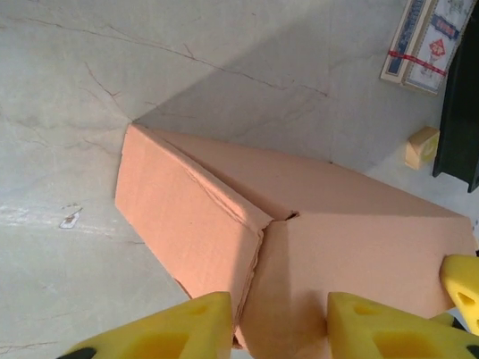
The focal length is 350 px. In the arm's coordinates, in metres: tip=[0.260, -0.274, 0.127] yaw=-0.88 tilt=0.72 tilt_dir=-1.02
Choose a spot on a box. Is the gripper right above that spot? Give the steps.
Box: pixel (317, 230)
Where the gripper would land: (279, 310)
Error right in the image ≈ 0.019 m
Error up in the image ≈ 0.015 m
Image right, in the arm's axes = (cos(yaw), sin(yaw)) = (cos(-0.88), sin(-0.88)) = (0.637, -0.771)
Image up, in the arm's axes = (-sin(yaw), cos(yaw)) = (0.771, 0.637)
Move = error right · image right + error up · image up = 0.019 · (0.637, -0.771) + 0.015 · (0.771, 0.637) = (0.024, -0.005) m
New position = tip + move = (0.260, -0.274) + (0.024, -0.005) = (0.284, -0.279) m
Length of the move = √(0.024² + (-0.005)²) = 0.025 m
Lined up (within 0.02 m)? 0.025 ≥ 0.02, so no
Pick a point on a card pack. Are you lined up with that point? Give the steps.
Card pack: pixel (433, 26)
Where the gripper would land: (279, 310)
Error right in the image ≈ 0.210 m
Error up in the image ≈ 0.042 m
Image right, in the arm's axes = (cos(yaw), sin(yaw)) = (cos(-0.88), sin(-0.88)) = (0.637, -0.771)
Image up, in the arm's axes = (-sin(yaw), cos(yaw)) = (0.771, 0.637)
Move = error right · image right + error up · image up = 0.210 · (0.637, -0.771) + 0.042 · (0.771, 0.637) = (0.166, -0.135) m
New position = tip + move = (0.260, -0.274) + (0.166, -0.135) = (0.426, -0.409) m
Length of the move = √(0.166² + (-0.135)²) = 0.214 m
Lined up (within 0.02 m)? 0.214 ≥ 0.02, so no
